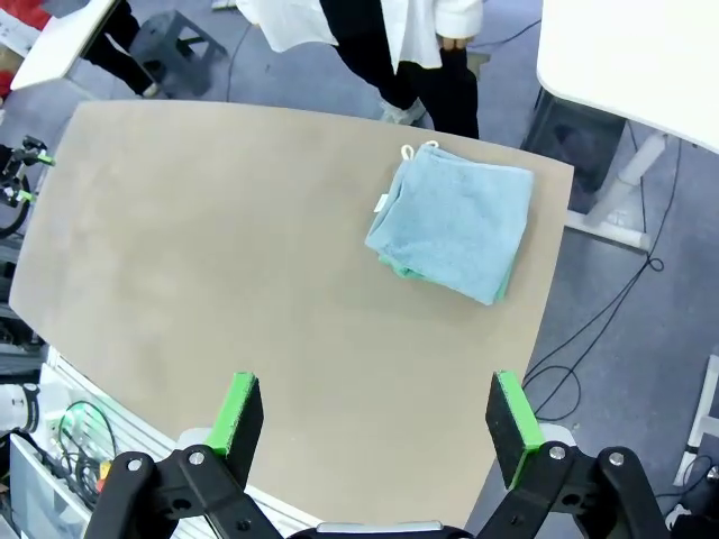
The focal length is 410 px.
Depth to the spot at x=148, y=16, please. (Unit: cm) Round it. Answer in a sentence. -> Looking through the camera, the spot at x=148, y=16 is about 224 centimeters away.
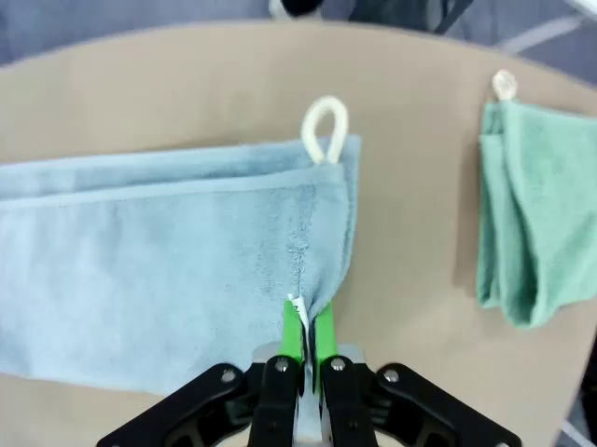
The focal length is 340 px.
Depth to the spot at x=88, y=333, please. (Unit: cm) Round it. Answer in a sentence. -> Looking through the camera, the spot at x=88, y=333 is about 21 centimeters away.
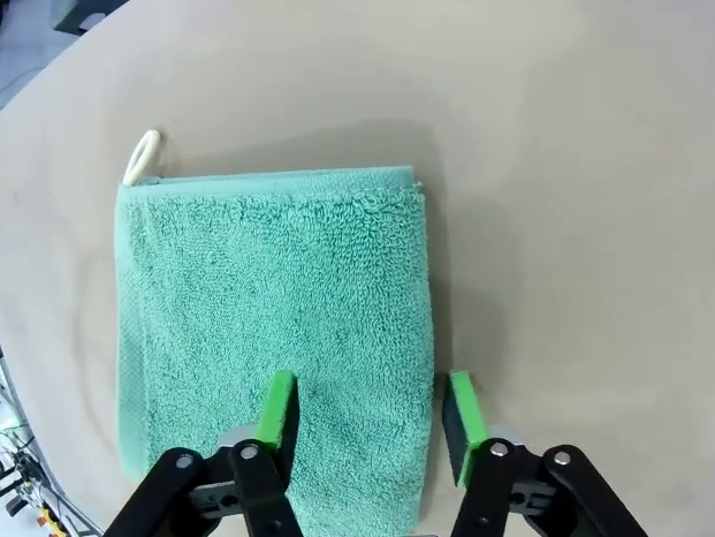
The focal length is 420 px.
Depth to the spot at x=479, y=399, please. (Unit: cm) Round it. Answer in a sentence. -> Looking through the camera, the spot at x=479, y=399 is about 16 centimeters away.
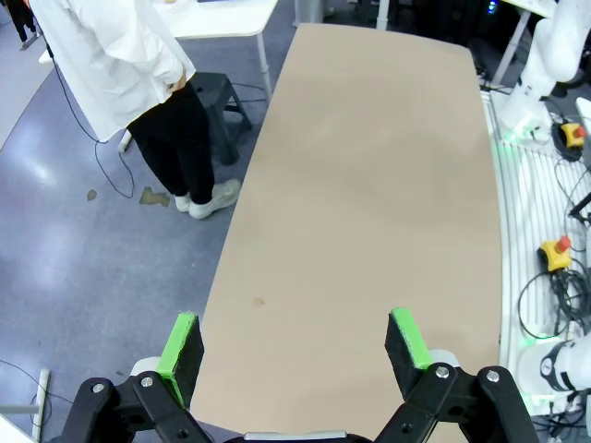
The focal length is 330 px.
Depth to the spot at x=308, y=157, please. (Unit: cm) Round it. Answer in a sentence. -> Looking through the camera, the spot at x=308, y=157 is about 77 centimeters away.
